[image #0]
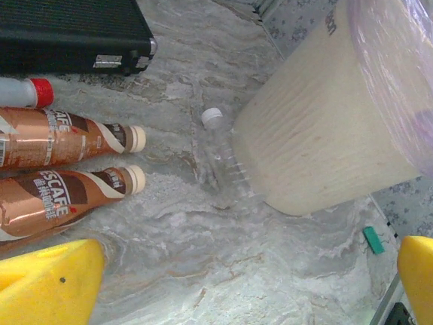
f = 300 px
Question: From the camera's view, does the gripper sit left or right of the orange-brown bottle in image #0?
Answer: Right.

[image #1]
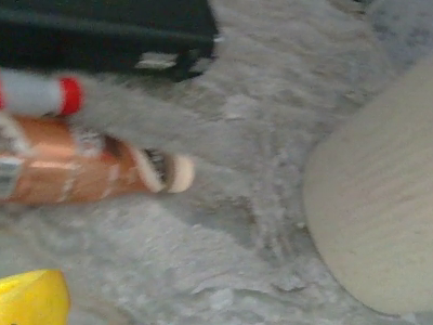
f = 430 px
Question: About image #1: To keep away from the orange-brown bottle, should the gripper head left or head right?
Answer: Right.

